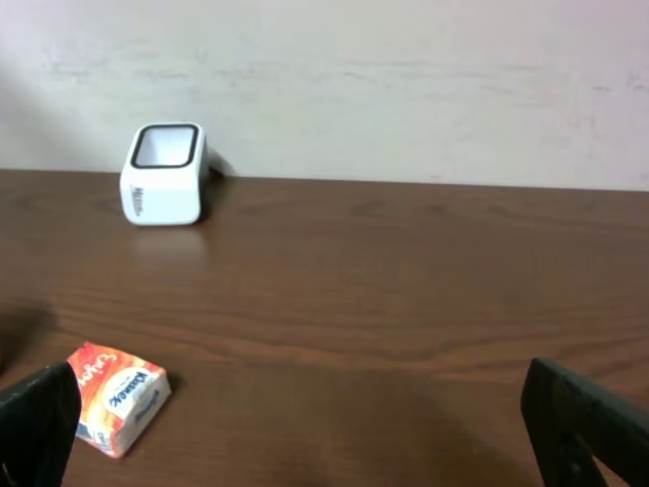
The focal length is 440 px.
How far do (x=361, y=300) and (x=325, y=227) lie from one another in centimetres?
13.1

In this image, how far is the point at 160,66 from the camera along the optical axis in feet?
1.803

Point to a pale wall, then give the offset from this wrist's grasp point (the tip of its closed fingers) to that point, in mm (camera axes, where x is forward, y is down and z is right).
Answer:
[409,81], offset (444, -231, 108)

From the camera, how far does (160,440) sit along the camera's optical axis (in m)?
0.268

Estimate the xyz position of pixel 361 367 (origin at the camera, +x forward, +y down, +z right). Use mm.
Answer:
(324, 91, 27)

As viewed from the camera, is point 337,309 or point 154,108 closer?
point 337,309

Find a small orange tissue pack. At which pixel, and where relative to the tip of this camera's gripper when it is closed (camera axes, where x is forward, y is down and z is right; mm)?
[114,395], offset (166, 59, -123)

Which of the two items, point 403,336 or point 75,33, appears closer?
point 403,336

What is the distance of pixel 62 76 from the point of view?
1.843 ft

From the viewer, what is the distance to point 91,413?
0.252 metres

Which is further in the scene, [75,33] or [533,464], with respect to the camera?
[75,33]

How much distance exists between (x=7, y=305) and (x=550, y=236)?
546 mm

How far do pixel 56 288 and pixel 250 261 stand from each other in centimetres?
18.4

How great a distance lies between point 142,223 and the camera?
1.592 ft

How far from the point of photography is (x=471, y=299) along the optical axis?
39.4 centimetres

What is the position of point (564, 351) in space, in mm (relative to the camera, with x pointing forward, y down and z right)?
(344, 82, 182)

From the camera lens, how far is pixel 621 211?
544mm

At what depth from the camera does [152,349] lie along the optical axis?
0.332m

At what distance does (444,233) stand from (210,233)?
0.260 m

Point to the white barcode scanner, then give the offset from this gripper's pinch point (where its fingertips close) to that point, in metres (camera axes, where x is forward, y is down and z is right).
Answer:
(162,173), offset (0.372, -0.110, -0.170)
